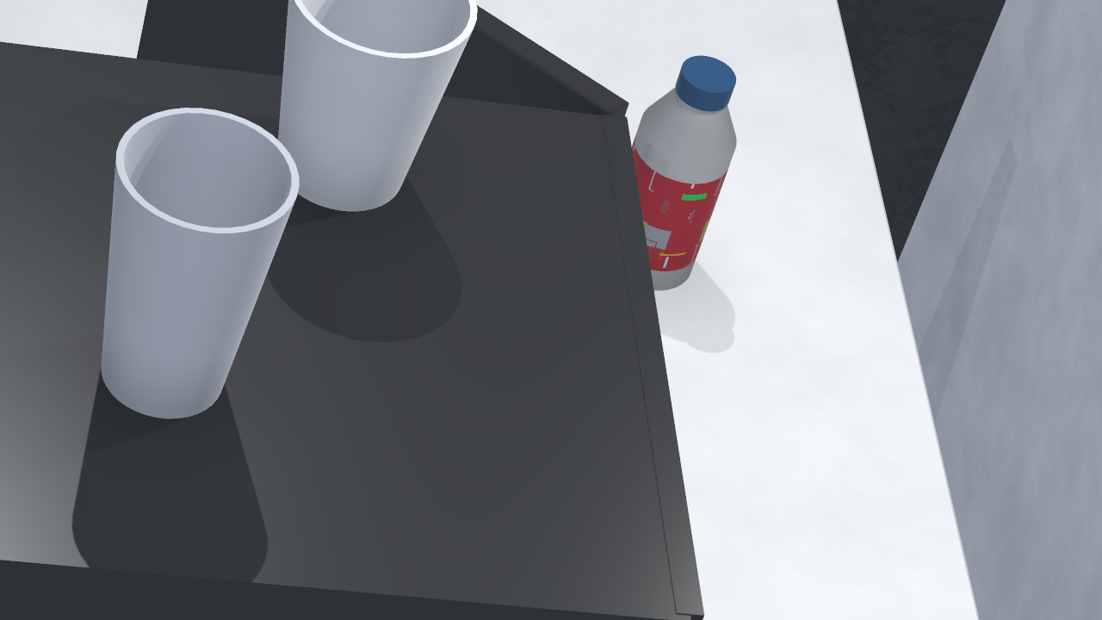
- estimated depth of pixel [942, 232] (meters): 2.38
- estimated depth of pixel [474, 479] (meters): 1.38
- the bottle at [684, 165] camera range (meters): 1.84
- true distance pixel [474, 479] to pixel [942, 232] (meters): 1.04
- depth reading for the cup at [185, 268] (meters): 1.30
